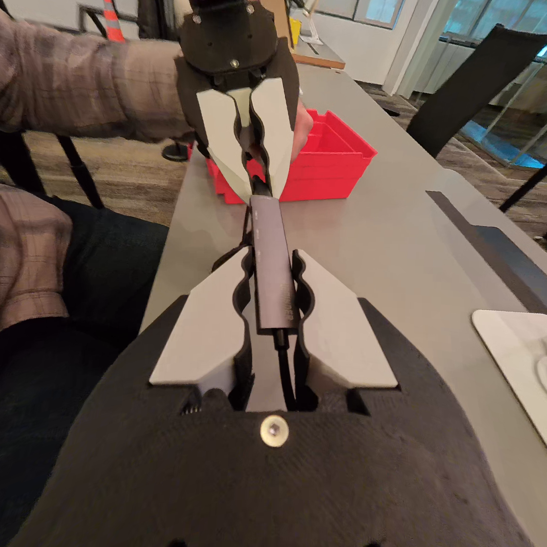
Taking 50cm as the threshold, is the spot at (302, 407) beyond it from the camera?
No
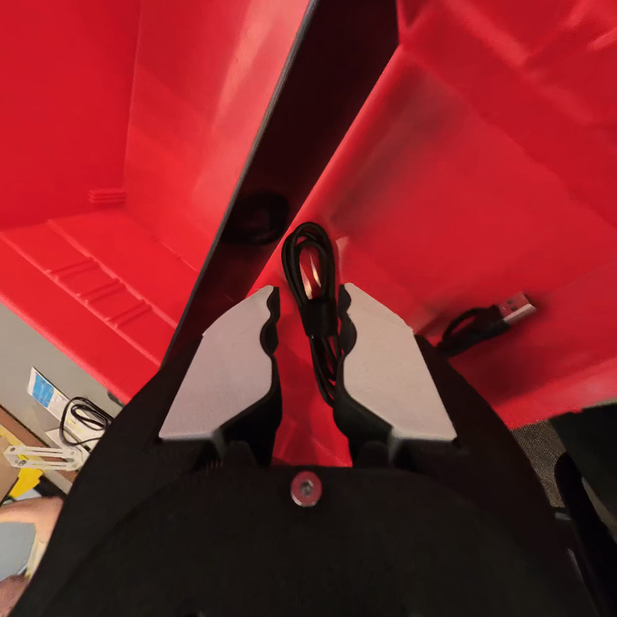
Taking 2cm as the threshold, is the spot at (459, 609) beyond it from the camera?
Yes
